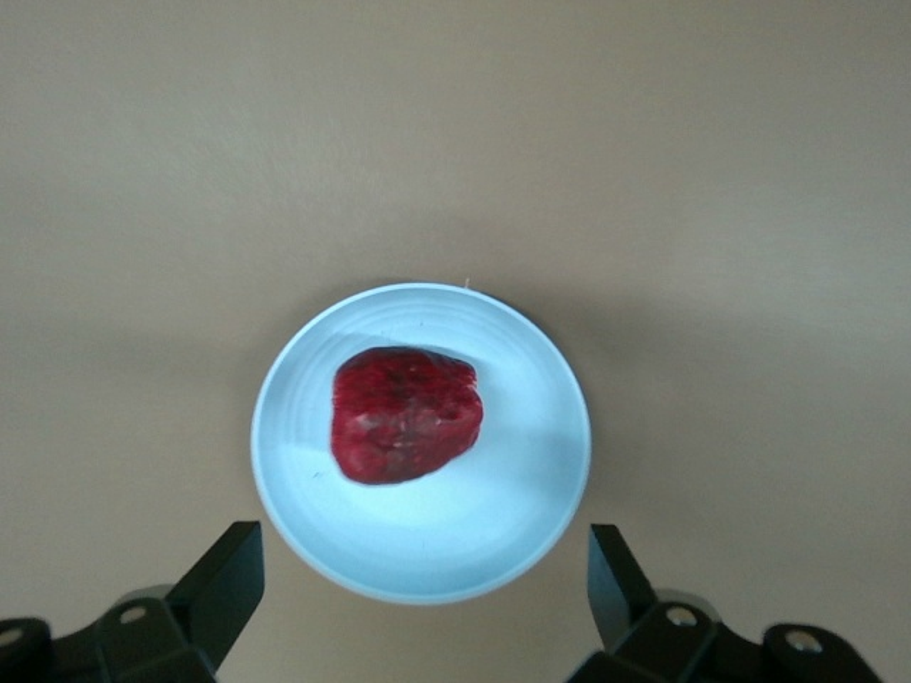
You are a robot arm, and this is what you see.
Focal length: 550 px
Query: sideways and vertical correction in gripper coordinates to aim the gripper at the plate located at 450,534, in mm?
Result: In the gripper frame, pointing the fingers straight at the plate located at 450,534 calls for a shift of 4 mm to the right and 75 mm down.
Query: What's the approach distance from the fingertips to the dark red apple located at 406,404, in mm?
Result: That'd be 110 mm.
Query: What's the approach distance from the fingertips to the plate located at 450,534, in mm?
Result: That'd be 187 mm.
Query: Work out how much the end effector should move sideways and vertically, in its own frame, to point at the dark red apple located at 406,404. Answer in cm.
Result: Move 1.6 cm to the left and 2.5 cm up.
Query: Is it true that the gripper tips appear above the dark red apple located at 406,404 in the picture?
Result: No.
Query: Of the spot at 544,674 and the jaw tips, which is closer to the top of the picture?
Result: The jaw tips are closer to the top edge than the spot at 544,674.
